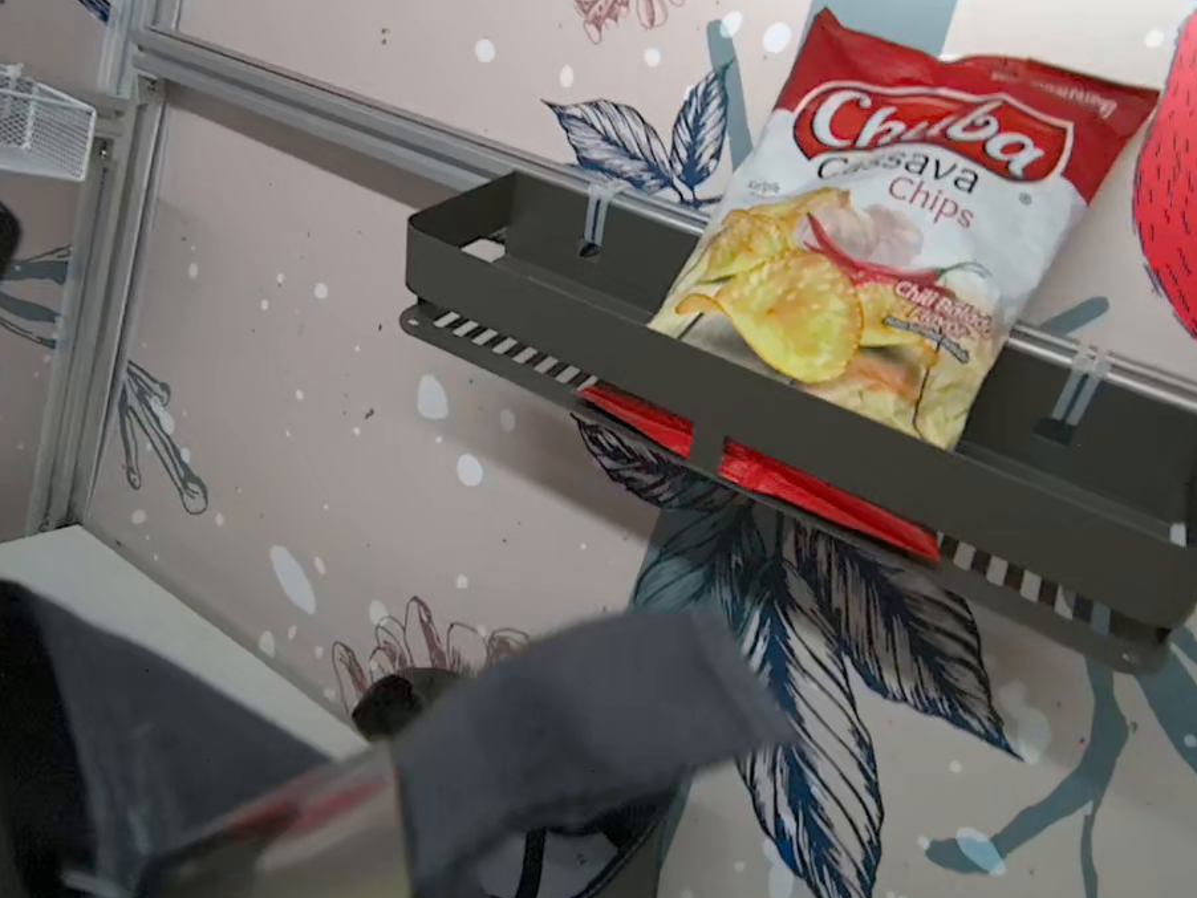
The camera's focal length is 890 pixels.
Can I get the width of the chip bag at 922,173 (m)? Maybe 0.161 metres.
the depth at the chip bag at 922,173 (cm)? Depth: 44.6 centimetres.
